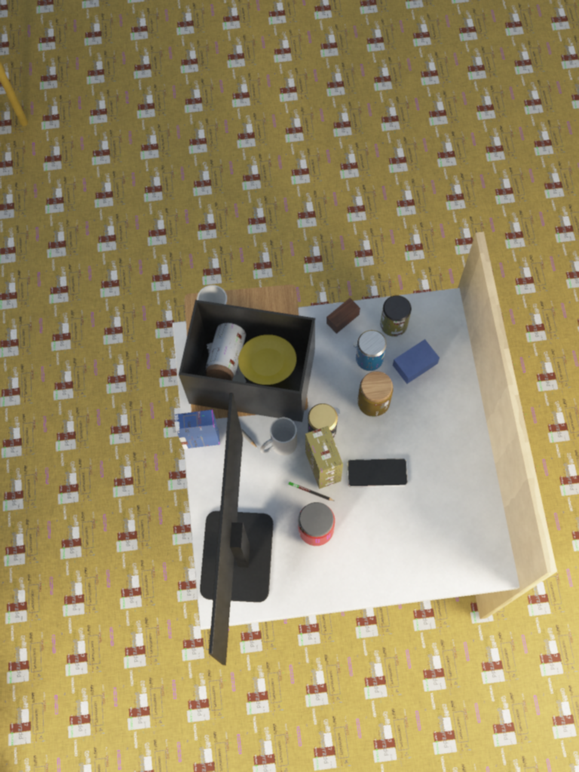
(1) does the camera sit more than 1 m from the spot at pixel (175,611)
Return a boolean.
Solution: true
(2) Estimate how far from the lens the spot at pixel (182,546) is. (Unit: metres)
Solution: 3.04
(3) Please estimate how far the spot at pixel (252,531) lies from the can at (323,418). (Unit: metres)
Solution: 0.33
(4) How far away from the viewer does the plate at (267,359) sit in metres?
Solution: 2.45
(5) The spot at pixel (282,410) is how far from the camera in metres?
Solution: 2.47
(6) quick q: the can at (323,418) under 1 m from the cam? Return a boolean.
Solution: false
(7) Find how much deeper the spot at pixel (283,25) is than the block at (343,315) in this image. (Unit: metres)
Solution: 1.12
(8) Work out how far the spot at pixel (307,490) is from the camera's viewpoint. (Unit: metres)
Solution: 2.46
